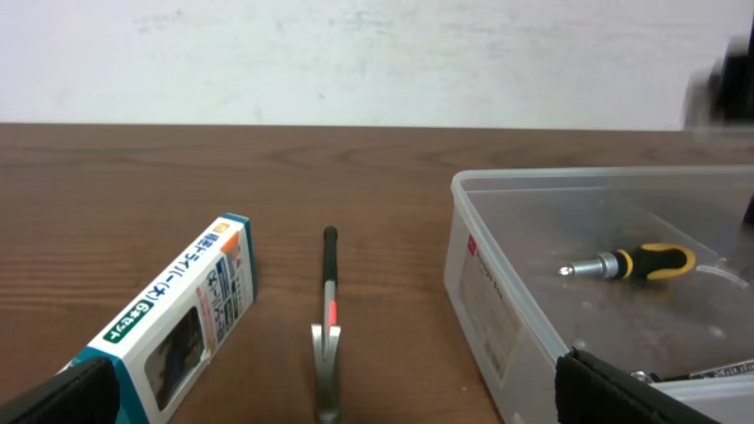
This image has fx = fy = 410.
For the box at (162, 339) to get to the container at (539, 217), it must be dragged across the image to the right.
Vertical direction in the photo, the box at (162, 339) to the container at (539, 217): up.
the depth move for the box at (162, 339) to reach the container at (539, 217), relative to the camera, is farther
